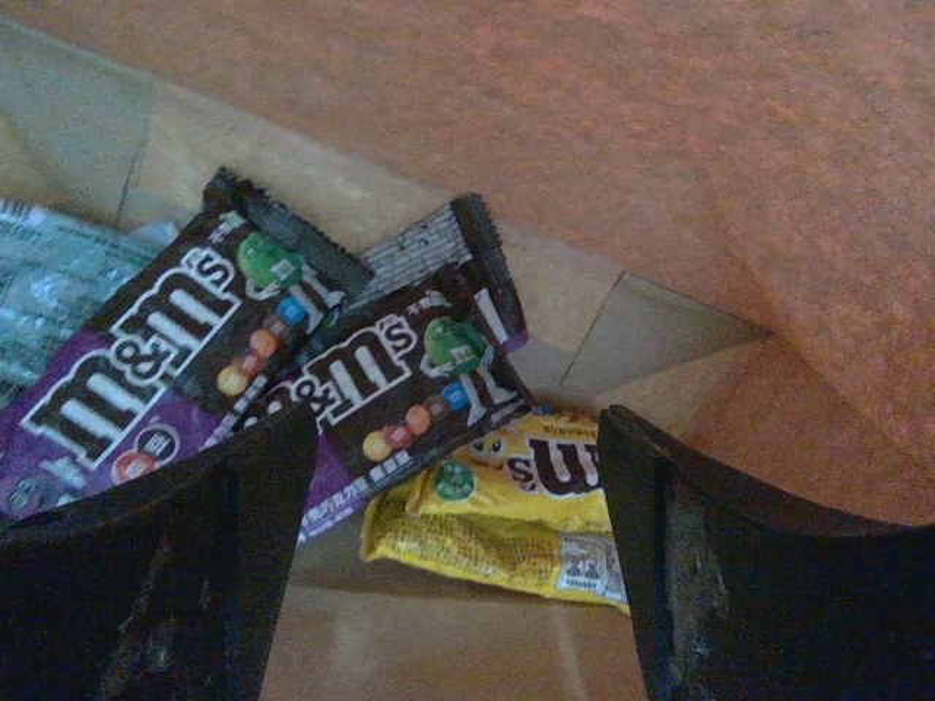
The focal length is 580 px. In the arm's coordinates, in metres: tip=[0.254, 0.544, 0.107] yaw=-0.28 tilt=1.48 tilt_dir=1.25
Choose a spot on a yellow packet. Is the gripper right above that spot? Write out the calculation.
Yellow packet: pixel (531, 470)
Spot straight below the gripper: (410, 470)
Error right in the picture ≈ 0.046 m
Error up in the picture ≈ 0.008 m
Picture right, in the arm's axes = (cos(yaw), sin(yaw)) = (cos(-0.28), sin(-0.28)) = (0.961, -0.276)
Picture up, in the arm's axes = (-sin(yaw), cos(yaw)) = (0.276, 0.961)
Move = error right × picture right + error up × picture up = 0.046 × (0.961, -0.276) + 0.008 × (0.276, 0.961) = (0.046, -0.005) m
Target = tip + move = (0.254, 0.544) + (0.046, -0.005) = (0.300, 0.539) m
Length of the move = √(0.046² + (-0.005)²) = 0.046 m
Lined up (within 0.02 m)? 0.046 ≥ 0.02, so no
